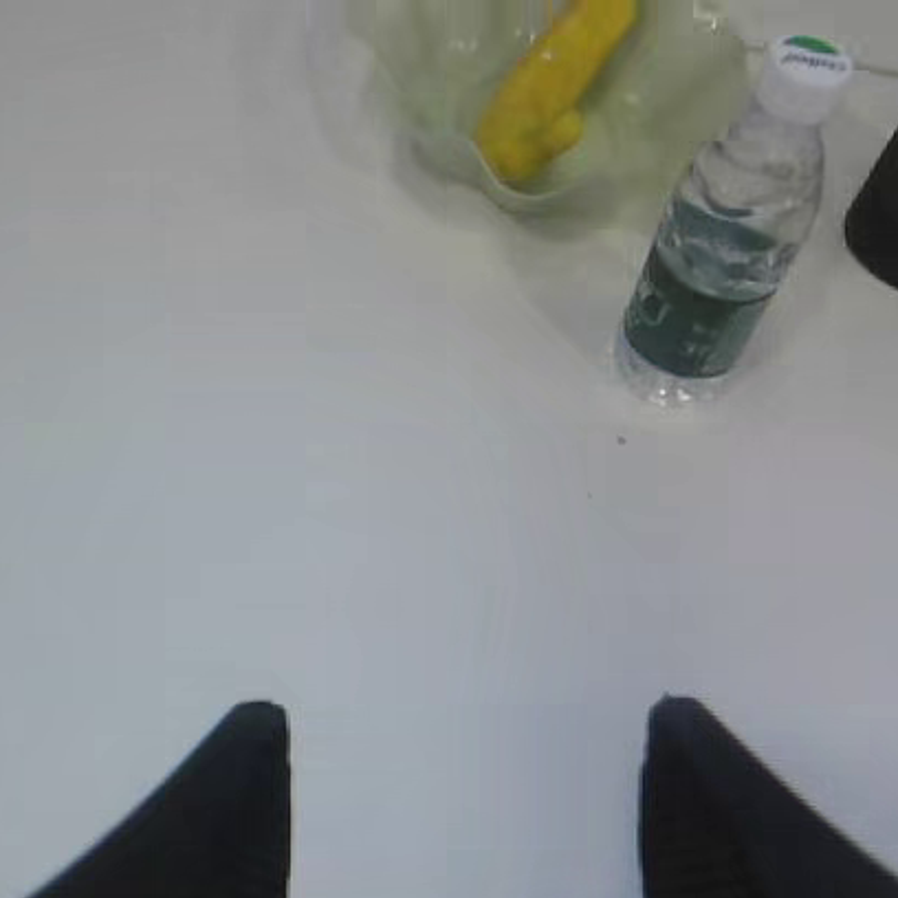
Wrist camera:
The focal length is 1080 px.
The gap from the gripper tips to the bottle is around 361 millimeters.
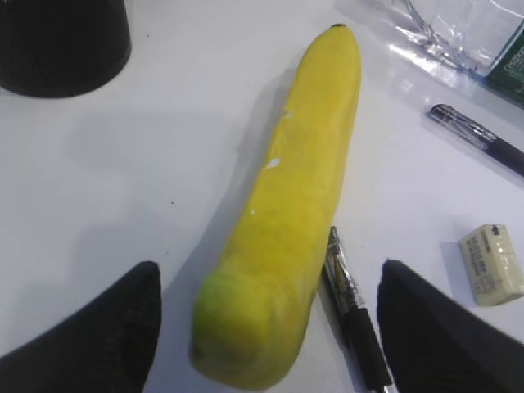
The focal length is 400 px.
The gap from the gripper tips to the pen @ <359, 335> is around 65 millimeters.
